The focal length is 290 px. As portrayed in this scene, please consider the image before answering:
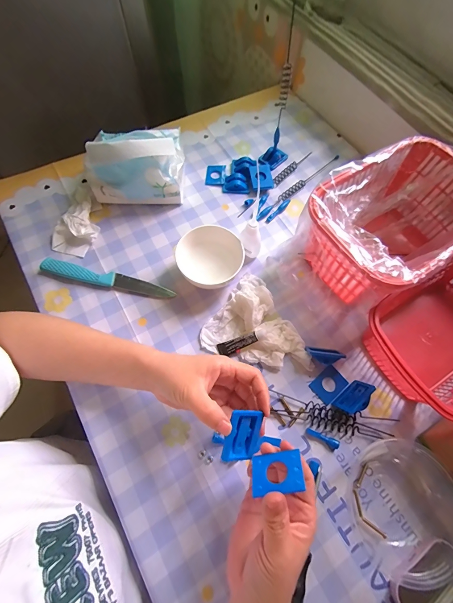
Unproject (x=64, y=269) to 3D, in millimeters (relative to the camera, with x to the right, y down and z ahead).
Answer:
(-223, -45, 398)

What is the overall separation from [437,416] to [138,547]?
1.189ft

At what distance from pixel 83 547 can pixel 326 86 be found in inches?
27.50

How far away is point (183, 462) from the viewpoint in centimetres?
32.4

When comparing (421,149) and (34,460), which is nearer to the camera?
(34,460)

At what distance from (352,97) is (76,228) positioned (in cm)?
49.9

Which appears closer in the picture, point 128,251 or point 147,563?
point 147,563

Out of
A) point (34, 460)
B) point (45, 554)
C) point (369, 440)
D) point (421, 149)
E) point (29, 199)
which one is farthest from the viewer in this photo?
point (29, 199)

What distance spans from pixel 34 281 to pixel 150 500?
12.43 inches

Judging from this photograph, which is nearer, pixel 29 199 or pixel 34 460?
pixel 34 460

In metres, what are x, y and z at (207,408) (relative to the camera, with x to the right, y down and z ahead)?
(-0.016, 0.092, 0.248)

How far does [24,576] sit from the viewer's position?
210mm

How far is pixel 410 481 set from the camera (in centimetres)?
31.8

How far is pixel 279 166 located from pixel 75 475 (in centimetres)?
52.2

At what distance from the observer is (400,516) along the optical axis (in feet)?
1.007

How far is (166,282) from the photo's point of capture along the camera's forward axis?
0.408m

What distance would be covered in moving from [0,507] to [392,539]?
363mm

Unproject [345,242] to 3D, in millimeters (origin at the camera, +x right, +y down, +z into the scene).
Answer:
(126, -63, 301)

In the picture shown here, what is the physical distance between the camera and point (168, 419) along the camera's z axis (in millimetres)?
341

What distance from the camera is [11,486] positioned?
0.781 ft

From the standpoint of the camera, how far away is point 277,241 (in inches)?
17.13

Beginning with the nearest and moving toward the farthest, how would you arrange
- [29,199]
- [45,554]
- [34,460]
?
[45,554] → [34,460] → [29,199]

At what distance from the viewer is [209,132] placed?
1.709 ft
